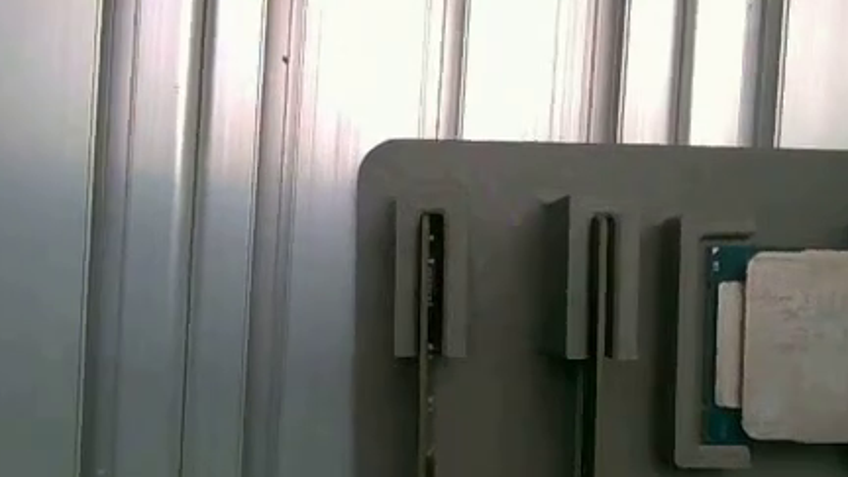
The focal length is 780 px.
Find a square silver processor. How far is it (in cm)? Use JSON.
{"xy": [833, 332], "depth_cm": 17.2}
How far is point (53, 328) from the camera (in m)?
0.187
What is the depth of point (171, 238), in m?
0.188
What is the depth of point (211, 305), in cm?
18.9
